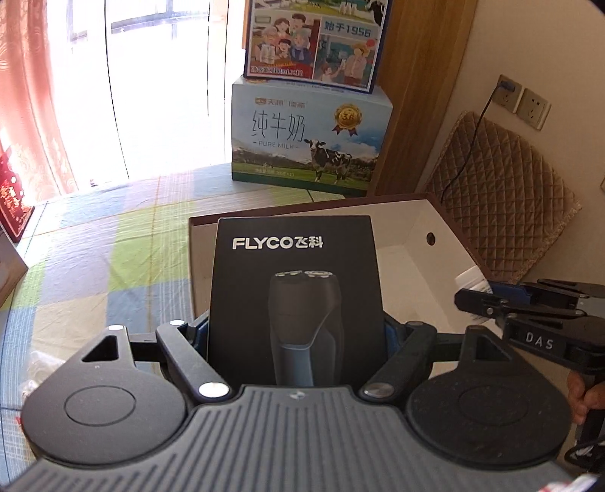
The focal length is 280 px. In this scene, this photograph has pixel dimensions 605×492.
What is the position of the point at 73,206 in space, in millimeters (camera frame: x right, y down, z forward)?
(-472, -73, 453)

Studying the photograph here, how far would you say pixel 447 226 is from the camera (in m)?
0.367

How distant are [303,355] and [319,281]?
0.032 metres

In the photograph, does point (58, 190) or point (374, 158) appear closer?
point (374, 158)

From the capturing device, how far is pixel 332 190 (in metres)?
0.554

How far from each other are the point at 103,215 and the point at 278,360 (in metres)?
0.506

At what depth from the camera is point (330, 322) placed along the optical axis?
11.3 centimetres

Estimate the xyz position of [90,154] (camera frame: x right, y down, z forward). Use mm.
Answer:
(-1139, -475, 1194)

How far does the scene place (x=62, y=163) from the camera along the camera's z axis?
1.009 metres

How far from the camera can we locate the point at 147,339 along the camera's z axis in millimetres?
89

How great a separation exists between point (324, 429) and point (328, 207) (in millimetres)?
320

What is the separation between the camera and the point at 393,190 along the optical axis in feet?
2.989

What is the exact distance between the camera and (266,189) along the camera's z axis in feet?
1.799

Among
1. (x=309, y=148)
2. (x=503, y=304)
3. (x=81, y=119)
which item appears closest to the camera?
(x=503, y=304)

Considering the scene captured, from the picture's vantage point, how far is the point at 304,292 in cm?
11.9

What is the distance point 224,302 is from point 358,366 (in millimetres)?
65

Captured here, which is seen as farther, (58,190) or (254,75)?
(58,190)

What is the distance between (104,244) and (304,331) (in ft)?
1.462

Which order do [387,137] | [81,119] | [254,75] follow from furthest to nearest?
1. [81,119]
2. [387,137]
3. [254,75]

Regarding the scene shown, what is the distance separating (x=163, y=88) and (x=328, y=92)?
4.224 ft

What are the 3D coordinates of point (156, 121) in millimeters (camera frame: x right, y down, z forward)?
(-804, -686, 1371)

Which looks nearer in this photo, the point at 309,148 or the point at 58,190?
the point at 309,148

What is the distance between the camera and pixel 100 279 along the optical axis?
35.8 cm
